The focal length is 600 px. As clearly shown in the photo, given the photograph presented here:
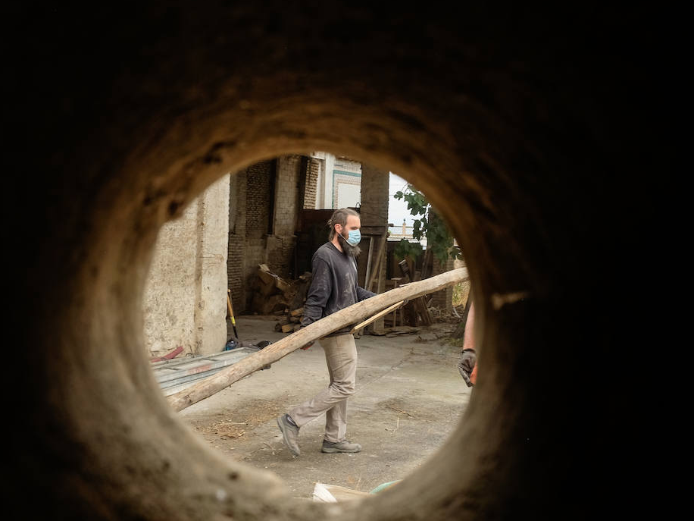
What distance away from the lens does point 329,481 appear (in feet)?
15.6

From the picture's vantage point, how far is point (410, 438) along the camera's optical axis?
19.3 ft

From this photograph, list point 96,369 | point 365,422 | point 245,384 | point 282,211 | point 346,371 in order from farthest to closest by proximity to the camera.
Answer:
1. point 282,211
2. point 245,384
3. point 365,422
4. point 346,371
5. point 96,369

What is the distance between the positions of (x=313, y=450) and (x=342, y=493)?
211 cm

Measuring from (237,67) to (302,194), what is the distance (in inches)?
670

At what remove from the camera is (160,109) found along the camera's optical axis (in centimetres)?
140

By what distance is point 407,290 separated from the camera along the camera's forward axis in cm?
564

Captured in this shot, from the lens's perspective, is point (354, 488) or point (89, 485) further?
point (354, 488)

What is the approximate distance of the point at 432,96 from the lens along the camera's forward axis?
1475 millimetres

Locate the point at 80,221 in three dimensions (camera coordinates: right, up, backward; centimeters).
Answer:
(-60, 9, -136)

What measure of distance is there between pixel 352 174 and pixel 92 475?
26.6 m

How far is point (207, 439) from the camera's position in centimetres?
564

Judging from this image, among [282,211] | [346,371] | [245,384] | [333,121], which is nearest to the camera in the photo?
[333,121]

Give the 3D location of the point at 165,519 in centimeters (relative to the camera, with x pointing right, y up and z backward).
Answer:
(-42, -59, -135)

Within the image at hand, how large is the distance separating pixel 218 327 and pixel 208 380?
4497 millimetres

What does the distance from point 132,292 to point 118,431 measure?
26.8 inches

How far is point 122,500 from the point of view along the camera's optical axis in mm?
1312

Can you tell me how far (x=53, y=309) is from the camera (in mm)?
1286

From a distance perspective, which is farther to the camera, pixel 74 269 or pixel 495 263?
pixel 495 263

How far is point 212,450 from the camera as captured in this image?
2.08m

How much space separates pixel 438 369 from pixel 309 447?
13.0 feet

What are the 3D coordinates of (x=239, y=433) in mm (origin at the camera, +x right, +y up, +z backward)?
(-1071, -1714, -5883)

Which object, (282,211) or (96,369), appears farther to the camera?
(282,211)
